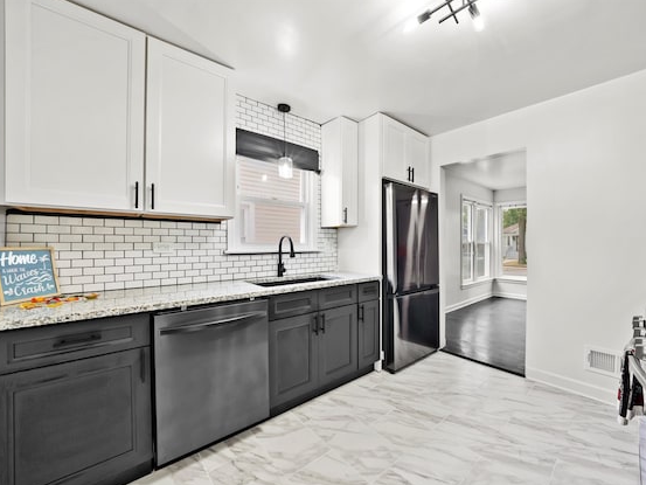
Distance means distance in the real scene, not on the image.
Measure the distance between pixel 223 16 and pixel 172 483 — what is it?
2.65 metres

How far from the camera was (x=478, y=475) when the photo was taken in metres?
1.63

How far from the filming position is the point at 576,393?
8.08ft

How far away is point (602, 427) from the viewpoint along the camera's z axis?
1989 millimetres

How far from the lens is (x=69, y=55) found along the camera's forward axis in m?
1.74

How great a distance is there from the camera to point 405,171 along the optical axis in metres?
3.32

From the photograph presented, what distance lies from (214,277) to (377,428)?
1.73m

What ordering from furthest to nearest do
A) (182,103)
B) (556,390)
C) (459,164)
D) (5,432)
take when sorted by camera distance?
(459,164)
(556,390)
(182,103)
(5,432)

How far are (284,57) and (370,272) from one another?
204 centimetres

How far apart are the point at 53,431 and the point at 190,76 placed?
2151mm

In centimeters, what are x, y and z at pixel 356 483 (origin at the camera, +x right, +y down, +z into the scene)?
(19, 130, 161)

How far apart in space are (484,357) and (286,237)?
257cm

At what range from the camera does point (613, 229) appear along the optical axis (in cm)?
232

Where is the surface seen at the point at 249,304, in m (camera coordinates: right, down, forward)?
(-0.48, 0.41, 2.04)

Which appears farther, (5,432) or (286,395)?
(286,395)

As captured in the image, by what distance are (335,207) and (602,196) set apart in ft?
7.63

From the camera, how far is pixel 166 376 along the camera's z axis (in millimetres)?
1727

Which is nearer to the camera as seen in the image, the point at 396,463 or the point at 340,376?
the point at 396,463

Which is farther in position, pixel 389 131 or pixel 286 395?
pixel 389 131

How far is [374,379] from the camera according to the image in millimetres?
2842

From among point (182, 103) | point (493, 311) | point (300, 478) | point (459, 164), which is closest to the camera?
point (300, 478)

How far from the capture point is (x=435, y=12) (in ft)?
5.50

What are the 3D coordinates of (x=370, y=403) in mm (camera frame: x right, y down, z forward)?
(396, 1301, 2408)
